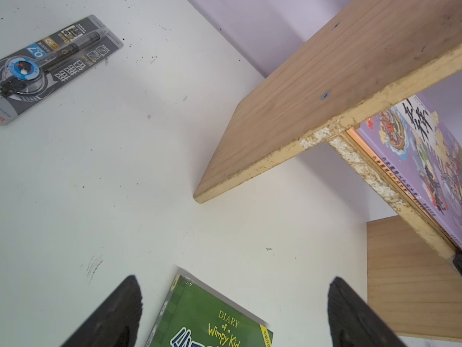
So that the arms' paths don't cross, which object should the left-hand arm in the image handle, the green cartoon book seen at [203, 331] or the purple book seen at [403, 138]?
The green cartoon book.
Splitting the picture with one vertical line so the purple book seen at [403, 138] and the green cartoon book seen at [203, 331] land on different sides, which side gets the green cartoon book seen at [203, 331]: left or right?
Left.
